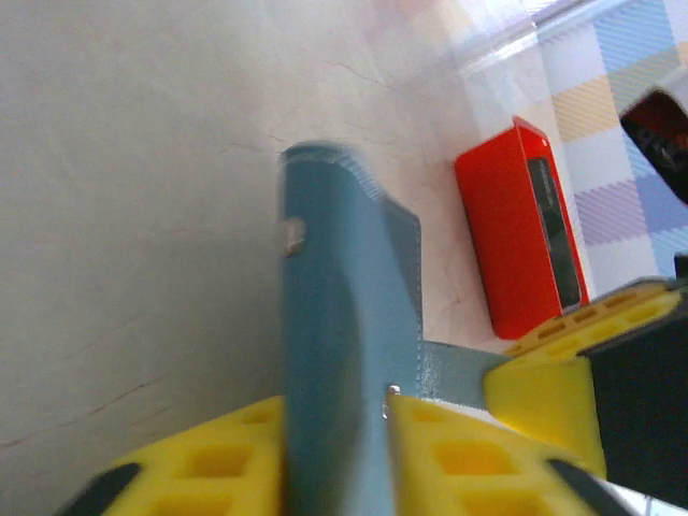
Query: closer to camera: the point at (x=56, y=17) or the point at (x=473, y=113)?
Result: point at (x=56, y=17)
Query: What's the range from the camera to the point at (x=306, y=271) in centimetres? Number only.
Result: 6.5
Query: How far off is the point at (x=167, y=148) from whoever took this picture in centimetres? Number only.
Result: 10.4
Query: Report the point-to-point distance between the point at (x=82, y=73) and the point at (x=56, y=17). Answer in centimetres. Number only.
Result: 1.2
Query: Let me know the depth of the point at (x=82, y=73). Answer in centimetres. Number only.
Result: 9.1
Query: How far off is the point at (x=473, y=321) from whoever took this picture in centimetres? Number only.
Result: 22.9
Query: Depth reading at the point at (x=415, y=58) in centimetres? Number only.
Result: 24.2
